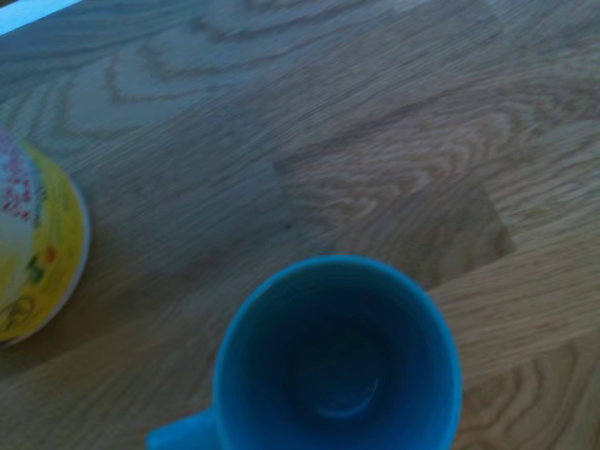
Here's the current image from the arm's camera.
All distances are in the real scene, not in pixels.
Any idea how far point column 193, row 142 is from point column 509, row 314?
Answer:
Approx. 0.195m
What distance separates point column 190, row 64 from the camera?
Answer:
Approx. 0.333m
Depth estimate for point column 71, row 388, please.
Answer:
Approx. 0.295m
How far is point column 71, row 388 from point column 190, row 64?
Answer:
Approx. 0.192m
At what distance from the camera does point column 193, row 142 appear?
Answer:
Approx. 0.322m
